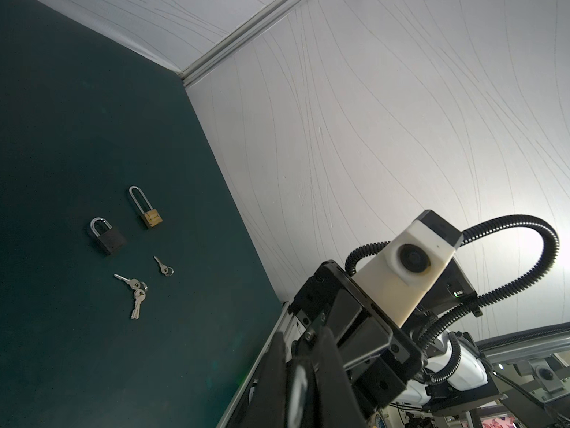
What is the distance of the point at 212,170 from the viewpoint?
689mm

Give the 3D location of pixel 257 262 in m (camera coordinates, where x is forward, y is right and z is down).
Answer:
(0.717, -0.077, 0.130)

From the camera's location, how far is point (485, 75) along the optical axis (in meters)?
0.556

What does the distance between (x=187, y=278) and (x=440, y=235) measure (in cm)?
43.7

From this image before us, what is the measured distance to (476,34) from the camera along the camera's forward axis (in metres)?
0.550

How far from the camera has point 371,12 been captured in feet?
1.992

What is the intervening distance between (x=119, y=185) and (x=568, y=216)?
37.53 inches

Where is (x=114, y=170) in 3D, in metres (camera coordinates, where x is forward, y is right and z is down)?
(0.426, -0.284, -0.068)

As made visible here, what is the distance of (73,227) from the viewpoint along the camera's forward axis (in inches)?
13.39

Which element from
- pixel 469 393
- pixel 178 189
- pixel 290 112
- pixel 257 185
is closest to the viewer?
pixel 469 393

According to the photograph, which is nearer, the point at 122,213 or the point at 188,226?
the point at 122,213

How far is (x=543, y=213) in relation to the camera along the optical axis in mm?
563

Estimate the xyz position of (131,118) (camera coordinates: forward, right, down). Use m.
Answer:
(0.499, -0.303, -0.177)

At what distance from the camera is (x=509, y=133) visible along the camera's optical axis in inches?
22.02

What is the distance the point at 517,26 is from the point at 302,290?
75.5 cm

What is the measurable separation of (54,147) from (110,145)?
0.087 meters

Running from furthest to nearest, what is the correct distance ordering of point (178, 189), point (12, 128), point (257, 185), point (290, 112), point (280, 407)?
1. point (257, 185)
2. point (290, 112)
3. point (178, 189)
4. point (12, 128)
5. point (280, 407)

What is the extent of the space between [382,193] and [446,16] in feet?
1.384

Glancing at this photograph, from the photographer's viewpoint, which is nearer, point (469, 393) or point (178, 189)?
point (469, 393)

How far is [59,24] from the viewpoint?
434 millimetres

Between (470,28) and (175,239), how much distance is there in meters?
0.797

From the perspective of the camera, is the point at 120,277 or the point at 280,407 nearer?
the point at 280,407

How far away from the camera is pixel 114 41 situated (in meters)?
0.536
